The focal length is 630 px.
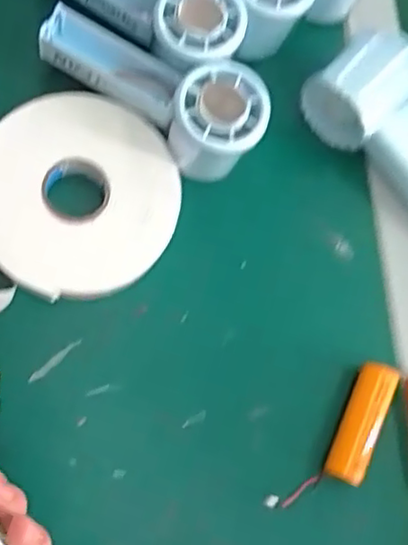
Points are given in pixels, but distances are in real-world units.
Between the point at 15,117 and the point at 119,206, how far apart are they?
0.289 feet

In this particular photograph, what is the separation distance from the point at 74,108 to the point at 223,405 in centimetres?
21.1

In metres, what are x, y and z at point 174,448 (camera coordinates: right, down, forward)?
(-0.019, 0.107, 0.386)

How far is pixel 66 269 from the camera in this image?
0.38 metres

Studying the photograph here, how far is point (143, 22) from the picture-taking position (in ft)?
1.36

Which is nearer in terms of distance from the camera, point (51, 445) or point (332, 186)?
point (51, 445)

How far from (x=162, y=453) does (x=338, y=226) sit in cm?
19.0

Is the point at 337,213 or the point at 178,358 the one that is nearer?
the point at 178,358

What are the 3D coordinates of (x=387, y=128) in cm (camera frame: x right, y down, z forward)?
(11.8, -9.5, 43.5)

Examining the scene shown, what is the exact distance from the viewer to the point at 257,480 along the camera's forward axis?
386 mm

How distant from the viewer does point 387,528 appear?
40.7 cm

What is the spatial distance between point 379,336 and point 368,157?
0.393 feet

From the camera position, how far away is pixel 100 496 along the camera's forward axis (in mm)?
372

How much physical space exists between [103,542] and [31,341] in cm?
12.7

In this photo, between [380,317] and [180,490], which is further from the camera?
[380,317]

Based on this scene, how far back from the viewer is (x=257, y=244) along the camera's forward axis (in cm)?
42.9

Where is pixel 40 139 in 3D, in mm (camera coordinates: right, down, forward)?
(-104, -84, 390)

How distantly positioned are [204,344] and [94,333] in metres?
0.07

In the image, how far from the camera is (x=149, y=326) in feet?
1.32

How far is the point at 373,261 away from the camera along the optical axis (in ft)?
1.44

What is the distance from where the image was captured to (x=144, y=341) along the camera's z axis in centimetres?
40.0
